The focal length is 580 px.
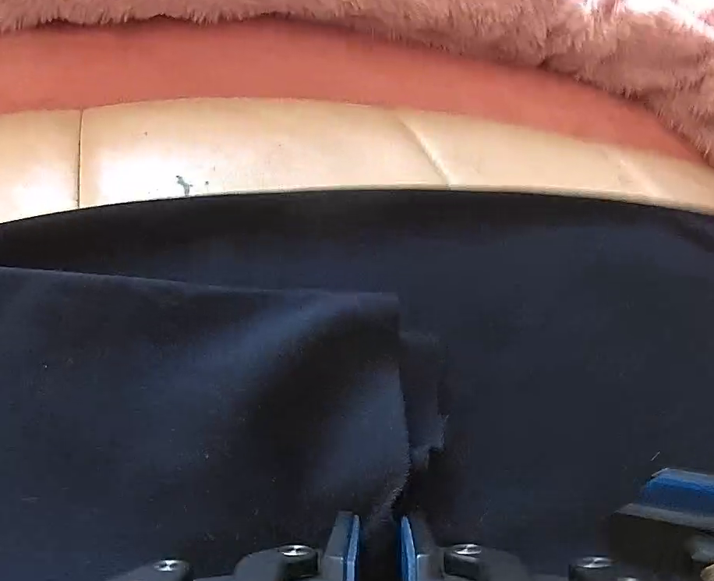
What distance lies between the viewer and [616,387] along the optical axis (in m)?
0.25

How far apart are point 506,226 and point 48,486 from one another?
0.25 meters

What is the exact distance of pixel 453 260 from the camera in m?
0.28

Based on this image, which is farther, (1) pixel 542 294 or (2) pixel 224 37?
(2) pixel 224 37

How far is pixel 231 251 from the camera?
0.795 ft

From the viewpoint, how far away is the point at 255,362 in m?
0.19

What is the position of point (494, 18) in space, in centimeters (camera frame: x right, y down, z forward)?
(11.1, -23.4, 44.4)

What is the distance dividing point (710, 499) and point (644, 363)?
5.50 inches

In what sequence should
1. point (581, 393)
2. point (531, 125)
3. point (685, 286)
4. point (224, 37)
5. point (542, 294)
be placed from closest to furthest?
point (581, 393) < point (542, 294) < point (685, 286) < point (224, 37) < point (531, 125)

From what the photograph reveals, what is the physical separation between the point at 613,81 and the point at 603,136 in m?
0.10

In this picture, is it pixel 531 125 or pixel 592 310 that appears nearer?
pixel 592 310

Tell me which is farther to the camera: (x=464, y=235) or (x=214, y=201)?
(x=464, y=235)

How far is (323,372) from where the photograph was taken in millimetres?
196

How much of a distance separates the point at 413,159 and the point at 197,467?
239mm

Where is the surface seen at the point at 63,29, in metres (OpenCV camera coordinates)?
(-0.196, -0.184, 0.329)

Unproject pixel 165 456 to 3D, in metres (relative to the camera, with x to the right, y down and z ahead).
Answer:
(-0.060, 0.050, 0.169)

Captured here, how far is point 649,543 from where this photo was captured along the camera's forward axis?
14.2 cm

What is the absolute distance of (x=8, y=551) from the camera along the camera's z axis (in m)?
0.14

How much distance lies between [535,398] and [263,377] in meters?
0.12

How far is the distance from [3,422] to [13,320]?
0.04m

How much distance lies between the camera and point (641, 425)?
0.799ft

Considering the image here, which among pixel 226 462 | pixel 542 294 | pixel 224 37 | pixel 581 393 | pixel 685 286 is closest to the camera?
pixel 226 462

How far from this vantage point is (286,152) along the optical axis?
31.9 centimetres
